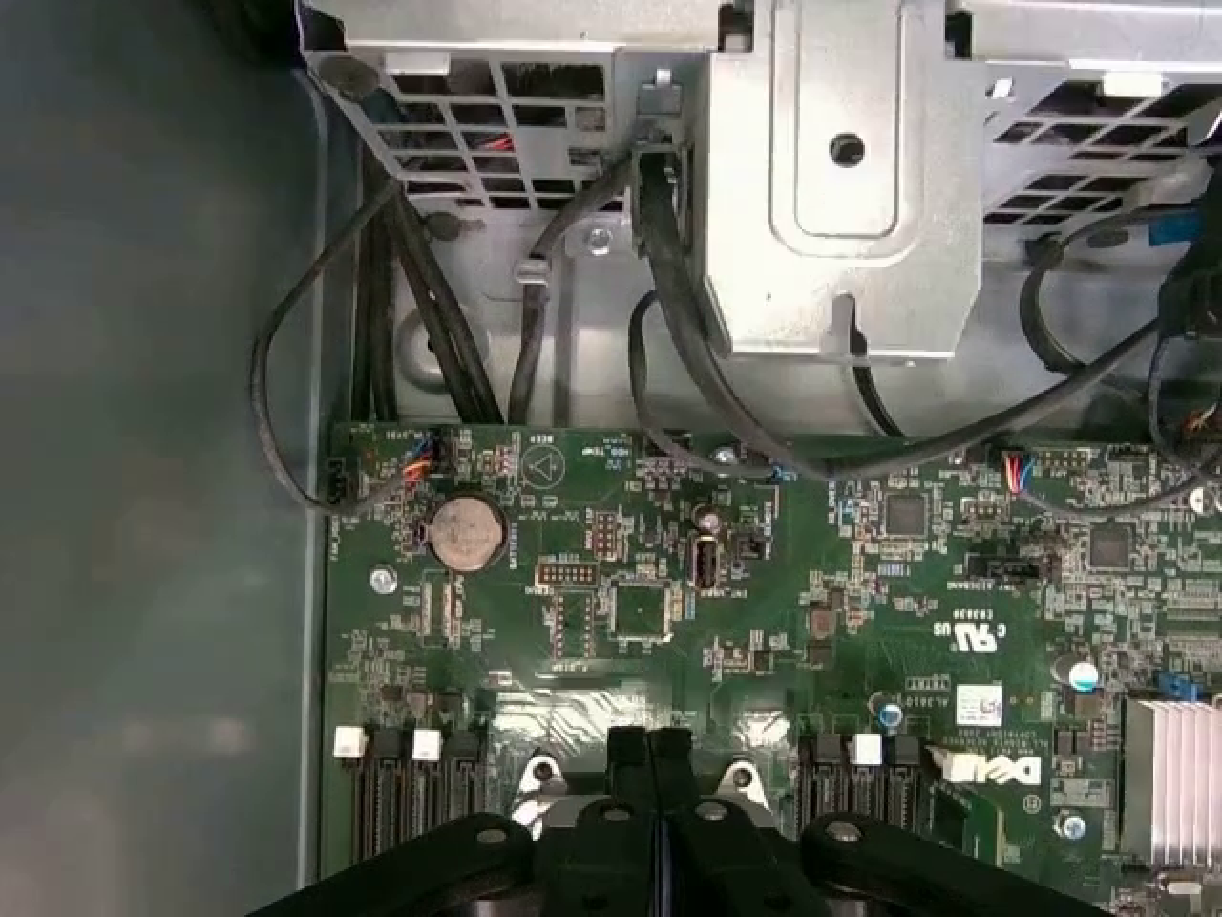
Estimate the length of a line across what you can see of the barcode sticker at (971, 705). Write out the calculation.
Physical span ≈ 1.4 cm
Edge pixels: (955, 705), (1003, 705)
Span in pixels = 1003 - 955 = 48 px
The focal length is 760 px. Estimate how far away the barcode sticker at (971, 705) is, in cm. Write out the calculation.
Depth = focal length × physical span / span in pixels = 760 × 1.4 / 48 = 22.2 cm
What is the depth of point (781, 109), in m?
0.13
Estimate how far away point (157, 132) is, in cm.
13.3
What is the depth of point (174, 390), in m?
0.14
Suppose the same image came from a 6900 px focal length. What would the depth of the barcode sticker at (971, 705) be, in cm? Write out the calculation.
Depth = focal length × physical span / span in pixels = 6900 × 1.4 / 48 = 201.2 cm
